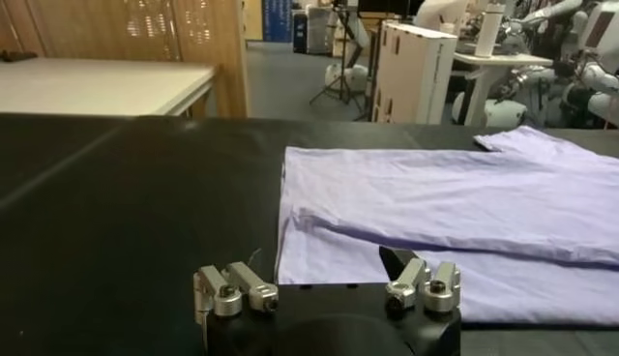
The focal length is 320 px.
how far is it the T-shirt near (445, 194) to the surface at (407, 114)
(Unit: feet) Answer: 4 ft
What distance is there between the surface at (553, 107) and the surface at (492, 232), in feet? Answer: 12 ft
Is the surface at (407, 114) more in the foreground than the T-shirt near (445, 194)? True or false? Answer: False
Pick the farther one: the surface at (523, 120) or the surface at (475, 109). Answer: The surface at (523, 120)
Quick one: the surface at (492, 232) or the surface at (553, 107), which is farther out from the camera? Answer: The surface at (553, 107)
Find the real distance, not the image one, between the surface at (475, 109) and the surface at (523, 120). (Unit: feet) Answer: 5 ft
